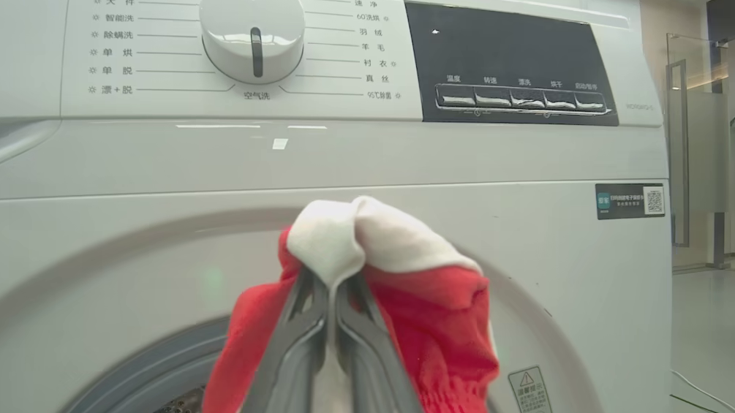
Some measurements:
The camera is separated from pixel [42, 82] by 14.5 cm.
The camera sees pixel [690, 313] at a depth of 196.8 cm.
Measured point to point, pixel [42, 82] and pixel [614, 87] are 32.4 cm apart.
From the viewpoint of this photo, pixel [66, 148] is 14.3 cm away.
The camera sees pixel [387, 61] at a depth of 19.4 cm.
